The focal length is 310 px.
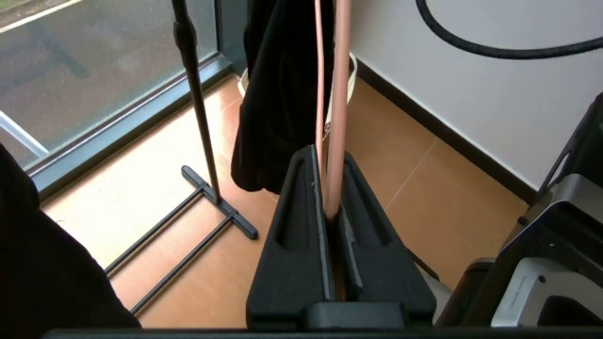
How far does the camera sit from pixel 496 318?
30.4 cm
